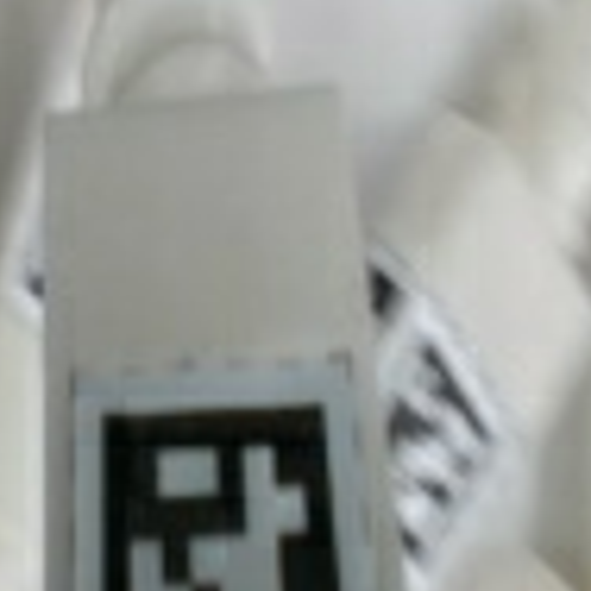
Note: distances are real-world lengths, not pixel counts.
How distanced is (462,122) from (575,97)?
0.89 inches

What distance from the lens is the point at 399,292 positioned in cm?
19.4

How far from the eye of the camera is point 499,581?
230 millimetres

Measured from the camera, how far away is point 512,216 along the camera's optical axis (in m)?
0.193

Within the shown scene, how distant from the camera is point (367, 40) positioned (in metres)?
0.214

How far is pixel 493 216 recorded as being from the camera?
19.2 cm

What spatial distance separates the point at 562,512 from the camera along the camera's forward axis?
0.238 m

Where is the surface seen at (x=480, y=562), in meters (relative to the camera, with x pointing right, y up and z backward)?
(0.043, -0.035, -0.234)

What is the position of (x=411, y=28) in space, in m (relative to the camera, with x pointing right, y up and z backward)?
(0.024, 0.031, -0.216)

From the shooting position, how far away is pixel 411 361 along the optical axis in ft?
0.629

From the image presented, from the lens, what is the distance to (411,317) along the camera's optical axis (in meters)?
0.191

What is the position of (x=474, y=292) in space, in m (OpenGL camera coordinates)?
(0.034, 0.000, -0.193)

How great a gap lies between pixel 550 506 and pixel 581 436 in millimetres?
11

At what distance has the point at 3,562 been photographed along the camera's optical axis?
0.178 metres
